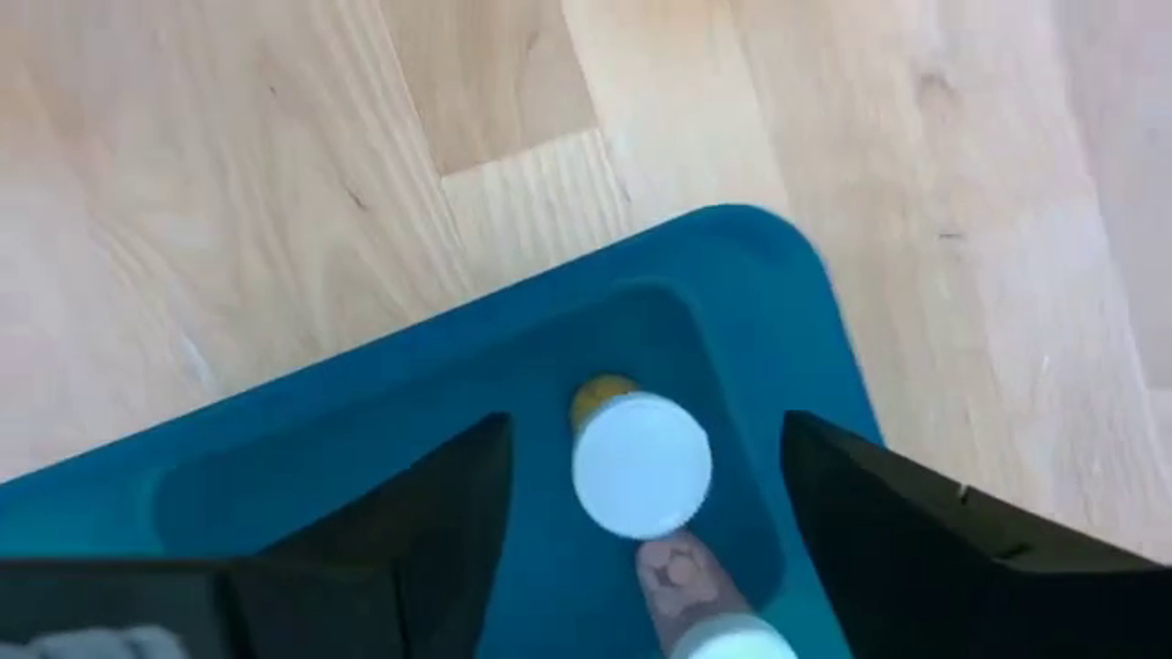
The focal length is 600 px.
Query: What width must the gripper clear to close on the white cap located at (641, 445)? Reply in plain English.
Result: The breadth of the white cap located at (641, 445) is about 3 cm.
